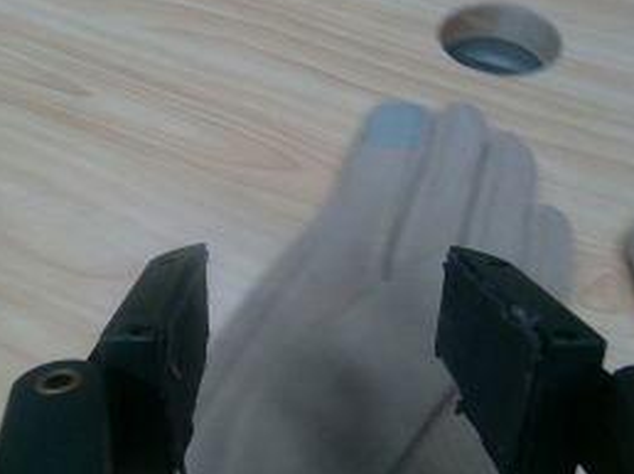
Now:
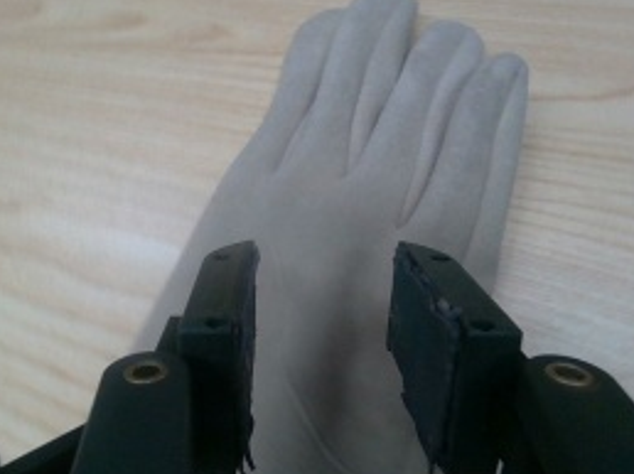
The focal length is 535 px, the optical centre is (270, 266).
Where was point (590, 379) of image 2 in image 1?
on the gripper
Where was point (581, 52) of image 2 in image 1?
out of view
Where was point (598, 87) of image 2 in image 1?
out of view
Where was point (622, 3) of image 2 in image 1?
out of view
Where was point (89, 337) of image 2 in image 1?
out of view
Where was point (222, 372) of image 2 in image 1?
on the gripper
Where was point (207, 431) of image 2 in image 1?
on the gripper
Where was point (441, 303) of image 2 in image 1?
on the gripper
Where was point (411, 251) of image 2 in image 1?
on the gripper
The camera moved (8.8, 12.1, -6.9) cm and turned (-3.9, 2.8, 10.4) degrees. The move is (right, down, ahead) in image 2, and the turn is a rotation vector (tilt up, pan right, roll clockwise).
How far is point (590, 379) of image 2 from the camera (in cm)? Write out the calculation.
In image 1: it moves with the camera, so can't triangulate
Estimated depth ≈ 6.9 cm
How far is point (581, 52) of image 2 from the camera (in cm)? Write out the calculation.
In image 1: out of view, so can't triangulate
Estimated depth ≈ 18.3 cm
